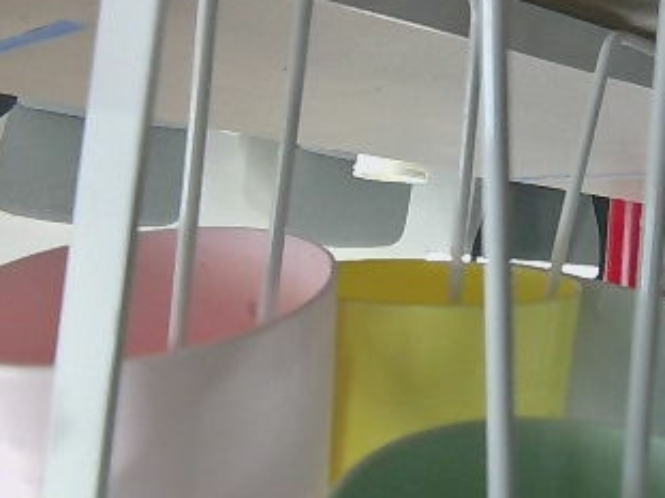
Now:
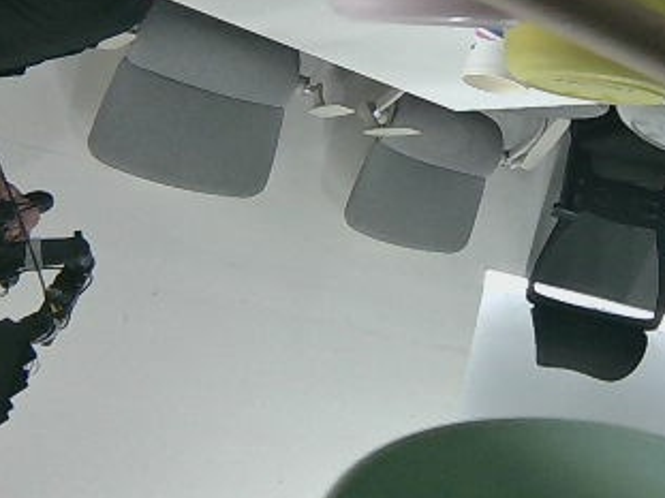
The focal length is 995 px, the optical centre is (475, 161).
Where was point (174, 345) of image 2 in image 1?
hidden
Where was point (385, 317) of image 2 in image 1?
hidden
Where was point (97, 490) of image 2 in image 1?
out of view
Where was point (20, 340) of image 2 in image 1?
out of view
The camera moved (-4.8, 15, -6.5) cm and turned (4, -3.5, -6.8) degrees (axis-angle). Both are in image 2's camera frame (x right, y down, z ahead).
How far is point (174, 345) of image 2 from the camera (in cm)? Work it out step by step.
In image 1: hidden, so can't triangulate
Depth by eye ≈ 243.3 cm
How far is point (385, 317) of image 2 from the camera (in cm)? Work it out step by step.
In image 1: hidden, so can't triangulate
Depth by eye ≈ 281.6 cm
